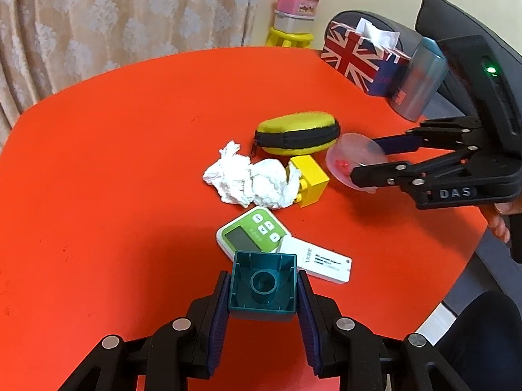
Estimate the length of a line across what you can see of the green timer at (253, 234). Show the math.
Real size ≈ 4.8 cm
Opposite edges: (225, 252), (278, 220)
Size in the image = √((278 − 225)² + (252 − 220)²) = 62 px
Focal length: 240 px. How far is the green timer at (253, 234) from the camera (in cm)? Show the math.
Depth = focal length × real size / size in the image = 240 × 4.8 / 62 = 18.6 cm
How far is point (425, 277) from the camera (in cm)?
18.7
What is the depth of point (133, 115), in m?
0.24
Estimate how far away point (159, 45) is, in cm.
81.1
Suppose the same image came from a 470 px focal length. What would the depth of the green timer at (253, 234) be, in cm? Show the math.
Depth = focal length × real size / size in the image = 470 × 4.8 / 62 = 36.4 cm
